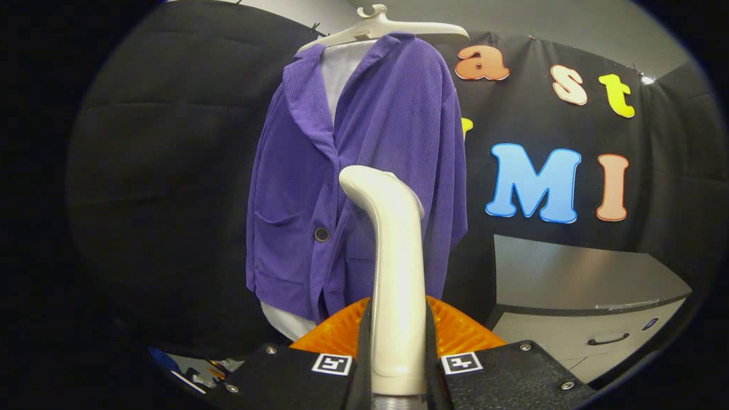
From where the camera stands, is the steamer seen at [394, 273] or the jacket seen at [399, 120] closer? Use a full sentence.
Out of the steamer seen at [394, 273] and the jacket seen at [399, 120], closest to the camera is the steamer.

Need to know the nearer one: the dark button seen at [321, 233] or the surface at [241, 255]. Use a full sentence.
Between the dark button seen at [321, 233] and the surface at [241, 255], the one more in the foreground is the dark button seen at [321, 233].

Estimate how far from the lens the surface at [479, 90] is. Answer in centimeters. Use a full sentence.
From the viewpoint of this photo, the surface at [479, 90] is 71.5 centimeters away.

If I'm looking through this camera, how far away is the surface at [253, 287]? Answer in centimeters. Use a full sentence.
From where the picture was taken, the surface at [253, 287] is about 43.4 centimeters away.

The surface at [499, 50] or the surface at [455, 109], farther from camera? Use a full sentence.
Checking the surface at [499, 50] against the surface at [455, 109], the farther from the camera turns out to be the surface at [499, 50].

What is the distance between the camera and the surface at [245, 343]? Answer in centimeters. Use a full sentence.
In this image, the depth of the surface at [245, 343] is roughly 92.4 centimeters.

